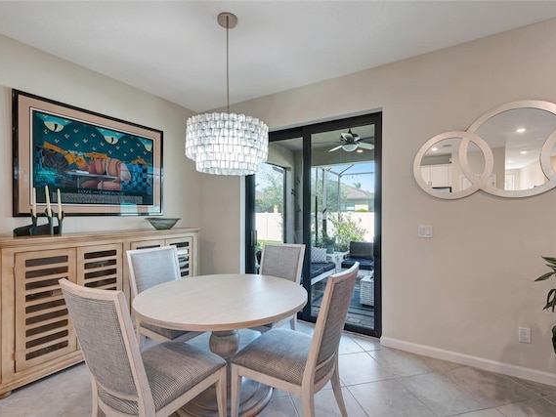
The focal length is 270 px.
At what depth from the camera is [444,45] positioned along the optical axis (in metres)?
2.31

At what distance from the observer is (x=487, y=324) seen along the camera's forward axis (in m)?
2.18

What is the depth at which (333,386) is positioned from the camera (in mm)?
1569

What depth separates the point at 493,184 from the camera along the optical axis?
216 cm

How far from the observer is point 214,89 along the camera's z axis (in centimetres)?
315

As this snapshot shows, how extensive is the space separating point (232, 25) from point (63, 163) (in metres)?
1.92

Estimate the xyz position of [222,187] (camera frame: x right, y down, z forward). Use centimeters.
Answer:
(-76, -28, 372)

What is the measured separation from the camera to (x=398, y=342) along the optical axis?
254 cm

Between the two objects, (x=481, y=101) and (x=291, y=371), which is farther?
(x=481, y=101)

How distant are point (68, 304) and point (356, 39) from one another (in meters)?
2.59

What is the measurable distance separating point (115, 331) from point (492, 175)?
8.83 ft

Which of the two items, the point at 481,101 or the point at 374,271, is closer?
the point at 481,101

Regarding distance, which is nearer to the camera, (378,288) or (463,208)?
(463,208)

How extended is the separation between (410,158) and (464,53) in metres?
0.93

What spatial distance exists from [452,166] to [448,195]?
0.25 meters

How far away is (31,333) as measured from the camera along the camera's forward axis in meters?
1.98

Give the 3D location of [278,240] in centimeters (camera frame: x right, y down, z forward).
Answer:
(1, 42, 351)

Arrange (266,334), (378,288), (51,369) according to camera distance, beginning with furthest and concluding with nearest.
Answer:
(378,288) → (51,369) → (266,334)

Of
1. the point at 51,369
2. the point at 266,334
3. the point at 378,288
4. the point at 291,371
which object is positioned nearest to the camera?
the point at 291,371

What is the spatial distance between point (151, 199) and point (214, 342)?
6.73ft

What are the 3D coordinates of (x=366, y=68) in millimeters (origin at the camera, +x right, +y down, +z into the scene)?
(879, -1380, 2690)

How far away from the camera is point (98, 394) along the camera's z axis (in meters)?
1.28

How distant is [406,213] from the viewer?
2.52 metres
